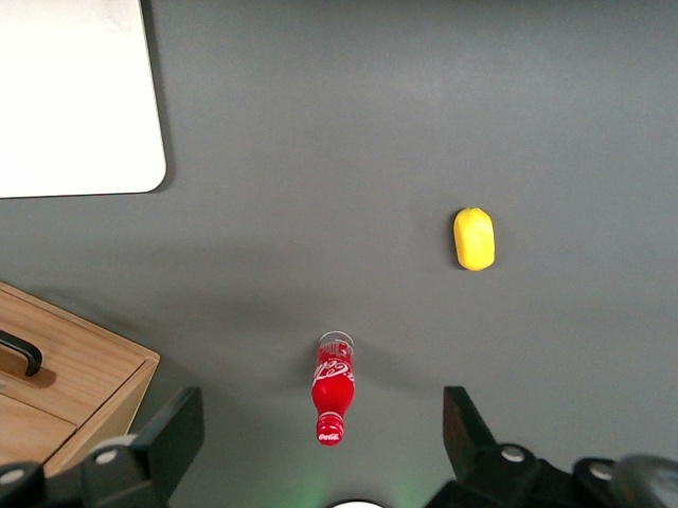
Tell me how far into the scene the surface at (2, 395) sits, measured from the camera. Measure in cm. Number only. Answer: 42.3
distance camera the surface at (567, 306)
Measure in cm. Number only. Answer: 57.1
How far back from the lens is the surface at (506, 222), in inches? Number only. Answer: 21.2
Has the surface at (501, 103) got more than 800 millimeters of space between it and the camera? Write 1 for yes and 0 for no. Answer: 0
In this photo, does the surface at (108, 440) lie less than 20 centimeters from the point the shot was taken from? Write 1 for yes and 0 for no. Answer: 0
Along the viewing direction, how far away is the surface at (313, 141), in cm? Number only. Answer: 51.2
